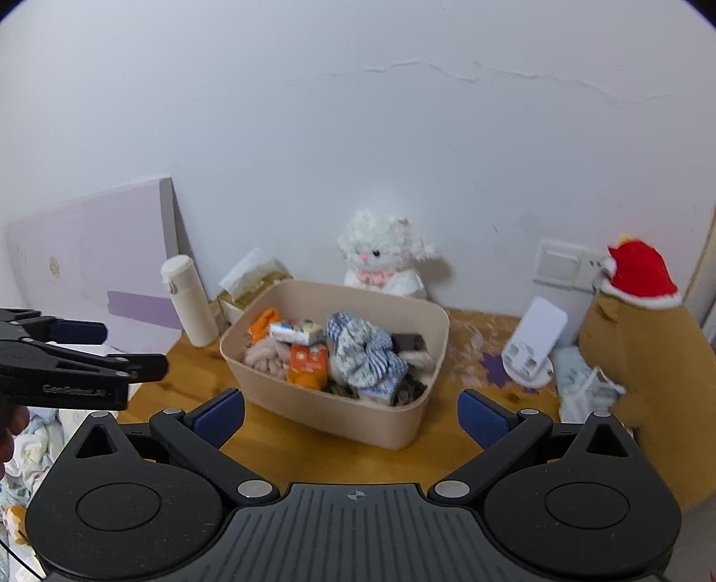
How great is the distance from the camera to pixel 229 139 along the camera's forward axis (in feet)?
1.831

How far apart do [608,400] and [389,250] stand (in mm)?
464

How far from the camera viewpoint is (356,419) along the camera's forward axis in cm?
38.9

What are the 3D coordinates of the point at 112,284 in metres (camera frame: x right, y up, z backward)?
(-0.718, 0.098, -0.810)

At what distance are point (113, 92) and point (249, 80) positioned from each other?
0.407 m

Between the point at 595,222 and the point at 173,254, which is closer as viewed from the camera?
the point at 595,222

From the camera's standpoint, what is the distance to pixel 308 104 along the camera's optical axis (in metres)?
0.488

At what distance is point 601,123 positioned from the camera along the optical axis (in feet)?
1.198

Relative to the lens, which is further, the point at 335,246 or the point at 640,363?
the point at 335,246

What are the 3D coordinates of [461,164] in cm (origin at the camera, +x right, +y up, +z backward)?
(17.4, 24.9, -49.5)

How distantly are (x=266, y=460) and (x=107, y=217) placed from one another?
0.775m

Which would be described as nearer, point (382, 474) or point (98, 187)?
point (382, 474)

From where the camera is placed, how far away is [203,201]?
66.8cm

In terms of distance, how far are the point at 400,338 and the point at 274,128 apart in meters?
0.430

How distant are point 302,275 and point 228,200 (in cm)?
23.4

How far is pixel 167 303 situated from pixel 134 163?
372 millimetres

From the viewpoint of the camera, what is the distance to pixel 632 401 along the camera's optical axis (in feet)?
1.277

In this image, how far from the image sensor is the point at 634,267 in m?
0.400

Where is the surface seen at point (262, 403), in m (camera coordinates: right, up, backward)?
(-0.138, -0.127, -0.476)

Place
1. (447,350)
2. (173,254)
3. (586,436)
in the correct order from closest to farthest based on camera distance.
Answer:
(586,436)
(447,350)
(173,254)

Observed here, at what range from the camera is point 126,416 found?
490mm

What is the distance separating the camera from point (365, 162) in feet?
1.764

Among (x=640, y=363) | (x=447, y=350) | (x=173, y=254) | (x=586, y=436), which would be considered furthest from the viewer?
(x=173, y=254)
